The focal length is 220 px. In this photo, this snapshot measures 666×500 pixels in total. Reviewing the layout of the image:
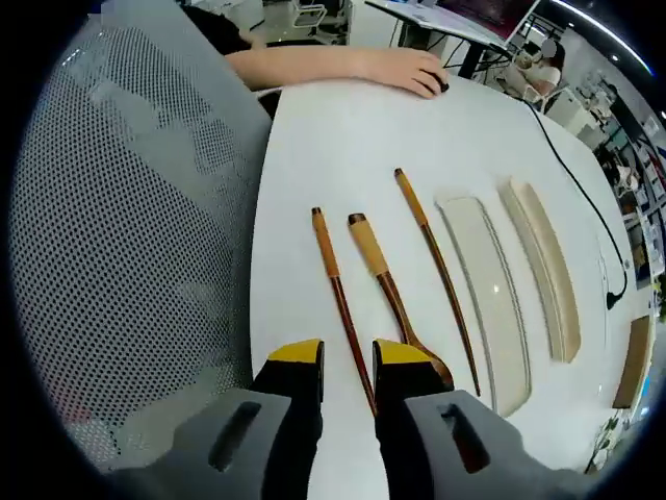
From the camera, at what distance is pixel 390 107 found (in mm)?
252

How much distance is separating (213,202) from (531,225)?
0.332 metres

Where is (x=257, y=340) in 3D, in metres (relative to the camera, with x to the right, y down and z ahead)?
(-0.065, 0.073, 0.145)

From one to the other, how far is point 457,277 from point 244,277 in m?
0.195

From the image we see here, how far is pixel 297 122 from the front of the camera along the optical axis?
22.9 cm

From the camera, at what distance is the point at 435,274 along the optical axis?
0.173 metres

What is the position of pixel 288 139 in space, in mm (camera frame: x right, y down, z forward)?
(-61, -114, 218)

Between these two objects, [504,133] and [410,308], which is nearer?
[410,308]

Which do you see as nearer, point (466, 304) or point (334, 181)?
point (466, 304)

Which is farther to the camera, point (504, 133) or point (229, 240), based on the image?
point (504, 133)

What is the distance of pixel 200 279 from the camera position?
0.474ft

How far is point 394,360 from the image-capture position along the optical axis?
8.3cm

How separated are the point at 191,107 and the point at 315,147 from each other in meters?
0.134

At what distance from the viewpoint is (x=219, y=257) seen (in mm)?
169

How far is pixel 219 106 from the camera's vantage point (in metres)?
0.162

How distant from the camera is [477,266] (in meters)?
0.176

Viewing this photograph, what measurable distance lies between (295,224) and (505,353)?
0.231m

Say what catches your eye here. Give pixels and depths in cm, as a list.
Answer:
- chopstick (340,302): 15.8 cm
- tray (484,302): 16.5 cm
